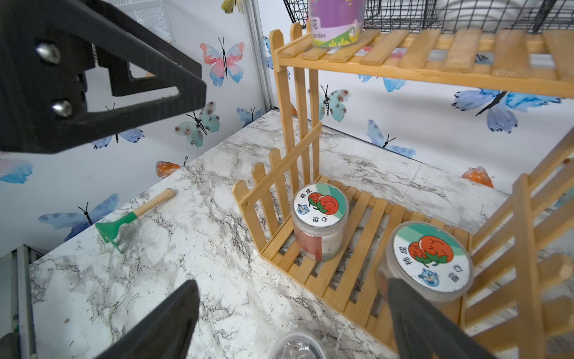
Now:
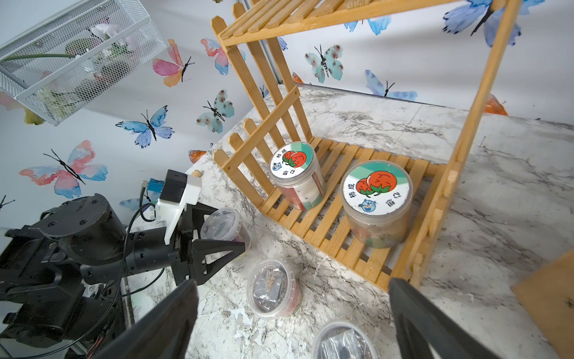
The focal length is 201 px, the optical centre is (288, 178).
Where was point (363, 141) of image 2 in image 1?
[371, 189]
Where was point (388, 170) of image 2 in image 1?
[439, 237]
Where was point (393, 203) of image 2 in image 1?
[457, 278]
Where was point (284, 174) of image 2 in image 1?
[315, 221]
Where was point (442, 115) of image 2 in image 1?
[441, 177]
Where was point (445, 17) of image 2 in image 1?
[456, 95]
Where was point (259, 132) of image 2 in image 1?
[282, 166]
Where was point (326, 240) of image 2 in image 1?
[351, 303]
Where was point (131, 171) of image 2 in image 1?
[71, 176]
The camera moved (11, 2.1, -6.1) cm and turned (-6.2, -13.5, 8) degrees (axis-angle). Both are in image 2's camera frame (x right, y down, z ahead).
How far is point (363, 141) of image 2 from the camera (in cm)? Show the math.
Match in image 1: (371, 189)
Lens distortion: small
Without the rotation = (371, 189) rotated by (6.2, 13.5, -8) degrees = (433, 150)
Shift in x = 433 - 363 = 70 px
Pixels from centre = 433 - 288 = 145 px
Depth = (focal length * move right - pixels from centre * move ahead) / shift = (201 * 11 - 145 * (-6.1)) / 70 = (2211 - (-884.5)) / 70 = 3095.5 / 70 = 44.2 cm
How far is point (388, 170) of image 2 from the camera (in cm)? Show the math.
Match in image 1: (439, 237)
Lens distortion: small
Without the rotation = (439, 237) rotated by (6.2, 13.5, -8) degrees = (533, 196)
Shift in x = 533 - 388 = 145 px
Pixels from centre = 533 - 288 = 245 px
Depth = (focal length * move right - pixels from centre * move ahead) / shift = (201 * 11 - 245 * (-6.1)) / 145 = (2211 - (-1494.5)) / 145 = 3705.5 / 145 = 25.6 cm
